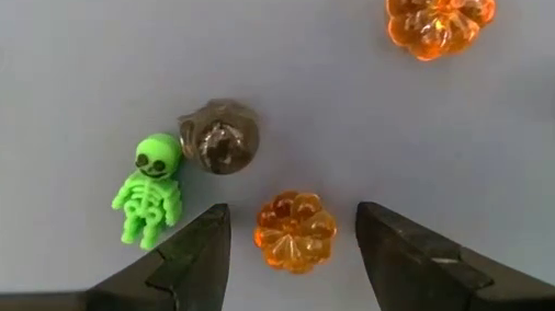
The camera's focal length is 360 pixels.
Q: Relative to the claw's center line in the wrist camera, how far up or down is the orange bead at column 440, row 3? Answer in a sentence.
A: That's 6.1cm up, gripper frame.
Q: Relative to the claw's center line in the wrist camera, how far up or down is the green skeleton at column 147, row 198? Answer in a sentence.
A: That's 1.2cm up, gripper frame.
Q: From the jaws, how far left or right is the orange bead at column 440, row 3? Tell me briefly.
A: Approximately 3.1cm to the right.
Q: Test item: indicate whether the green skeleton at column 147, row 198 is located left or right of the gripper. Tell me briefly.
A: My answer: left.
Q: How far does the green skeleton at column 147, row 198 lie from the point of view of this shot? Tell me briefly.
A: Depth: 9.9cm.
